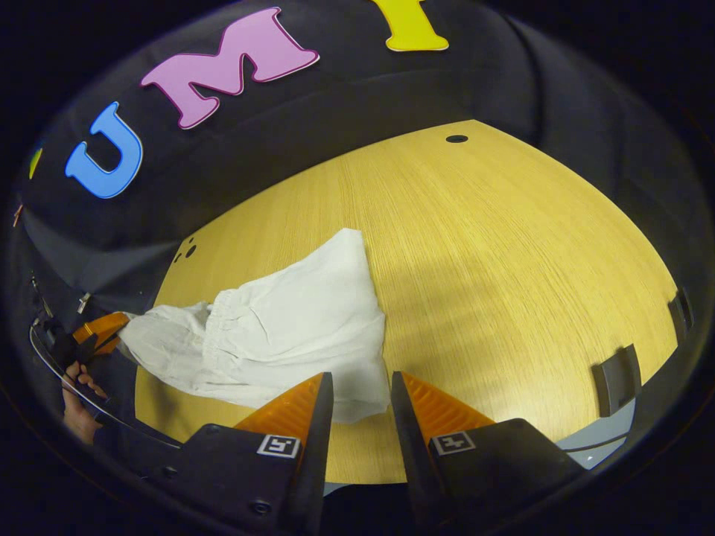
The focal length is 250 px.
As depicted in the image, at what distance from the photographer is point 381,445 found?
17.0cm

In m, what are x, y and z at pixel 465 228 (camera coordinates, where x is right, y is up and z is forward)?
(0.153, 0.064, 0.312)

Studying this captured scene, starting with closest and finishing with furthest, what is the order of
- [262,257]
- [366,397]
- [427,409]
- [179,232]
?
[427,409], [366,397], [262,257], [179,232]

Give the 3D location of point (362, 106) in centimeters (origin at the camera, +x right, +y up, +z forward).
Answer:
(1.3, 49.1, 49.7)

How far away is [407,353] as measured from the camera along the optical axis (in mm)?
234

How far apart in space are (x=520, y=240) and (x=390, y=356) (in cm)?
23.5

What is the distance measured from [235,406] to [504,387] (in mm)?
335

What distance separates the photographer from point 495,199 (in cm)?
32.3

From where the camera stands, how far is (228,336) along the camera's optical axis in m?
0.305

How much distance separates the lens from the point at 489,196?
33.1cm

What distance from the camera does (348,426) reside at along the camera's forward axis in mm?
196

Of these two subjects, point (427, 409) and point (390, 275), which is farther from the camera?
point (390, 275)

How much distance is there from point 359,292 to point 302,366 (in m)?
0.120

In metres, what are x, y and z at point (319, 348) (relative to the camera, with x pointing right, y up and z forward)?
(-0.045, -0.108, 0.263)

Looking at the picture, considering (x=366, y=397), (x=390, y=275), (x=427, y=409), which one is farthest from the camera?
(x=390, y=275)

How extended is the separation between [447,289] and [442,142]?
1.539 feet

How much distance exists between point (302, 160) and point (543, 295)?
695 mm

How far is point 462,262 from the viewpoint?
280 mm

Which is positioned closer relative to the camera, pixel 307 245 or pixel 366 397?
pixel 366 397

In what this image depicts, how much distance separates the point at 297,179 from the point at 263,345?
559 millimetres

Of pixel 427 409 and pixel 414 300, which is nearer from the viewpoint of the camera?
pixel 427 409

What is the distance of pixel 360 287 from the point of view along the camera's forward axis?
0.928ft

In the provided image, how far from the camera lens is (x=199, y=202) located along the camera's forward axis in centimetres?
63.0
